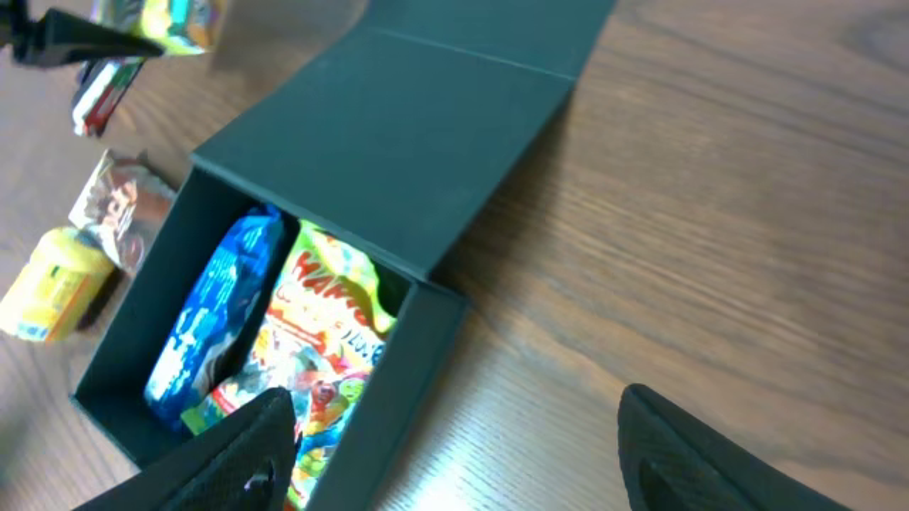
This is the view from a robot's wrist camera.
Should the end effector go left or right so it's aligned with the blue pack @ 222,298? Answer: Left, I think.
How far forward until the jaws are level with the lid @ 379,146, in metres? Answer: Still 0.226 metres.
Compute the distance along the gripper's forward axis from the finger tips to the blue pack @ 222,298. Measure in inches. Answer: That'd be 8.4 inches.
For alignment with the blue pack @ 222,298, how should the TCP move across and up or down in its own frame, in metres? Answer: Go 0.165 metres to the left and 0.095 metres down.
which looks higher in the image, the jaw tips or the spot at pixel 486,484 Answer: The jaw tips are higher in the image.
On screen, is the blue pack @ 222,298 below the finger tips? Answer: No.
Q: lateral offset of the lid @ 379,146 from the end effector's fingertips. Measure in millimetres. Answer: Close to 47 millimetres to the left.
